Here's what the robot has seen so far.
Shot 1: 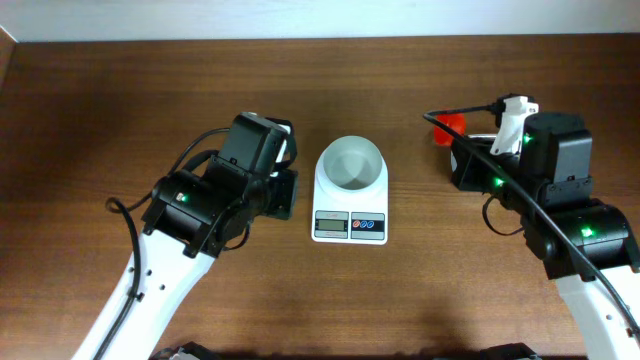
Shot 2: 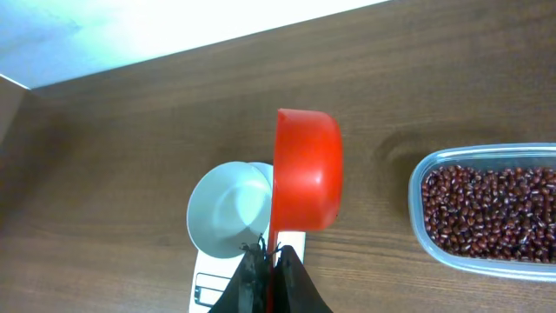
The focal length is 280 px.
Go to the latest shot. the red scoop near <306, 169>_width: 1.0 inches.
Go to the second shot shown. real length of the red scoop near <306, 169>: 1.7 inches.
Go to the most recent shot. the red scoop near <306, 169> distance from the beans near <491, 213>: 10.8 inches.
